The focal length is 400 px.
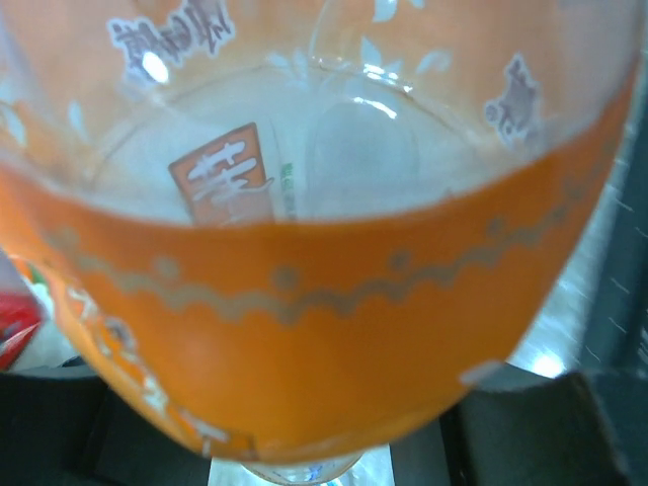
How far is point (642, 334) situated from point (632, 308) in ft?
0.055

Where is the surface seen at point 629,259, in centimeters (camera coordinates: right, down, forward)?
(19.7, 0.9, 25.2)

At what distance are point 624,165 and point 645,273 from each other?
0.071 metres

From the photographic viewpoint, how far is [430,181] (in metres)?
0.285

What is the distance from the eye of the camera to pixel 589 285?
253 millimetres

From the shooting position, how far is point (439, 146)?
0.290 meters

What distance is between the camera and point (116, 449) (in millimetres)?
67

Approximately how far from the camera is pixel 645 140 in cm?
25.4

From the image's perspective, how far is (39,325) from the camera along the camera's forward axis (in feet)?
1.328

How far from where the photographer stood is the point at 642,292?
0.808ft

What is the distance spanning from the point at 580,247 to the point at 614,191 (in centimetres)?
4.2

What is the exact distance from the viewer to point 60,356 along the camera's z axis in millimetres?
391

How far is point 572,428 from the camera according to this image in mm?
37

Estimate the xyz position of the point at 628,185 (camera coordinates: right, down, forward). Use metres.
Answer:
(0.199, -0.039, 0.255)

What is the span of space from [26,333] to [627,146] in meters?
0.548

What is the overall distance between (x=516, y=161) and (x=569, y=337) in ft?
0.408

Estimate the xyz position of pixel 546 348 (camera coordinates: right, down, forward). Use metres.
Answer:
(0.146, 0.067, 0.256)

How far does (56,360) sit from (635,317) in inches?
19.37
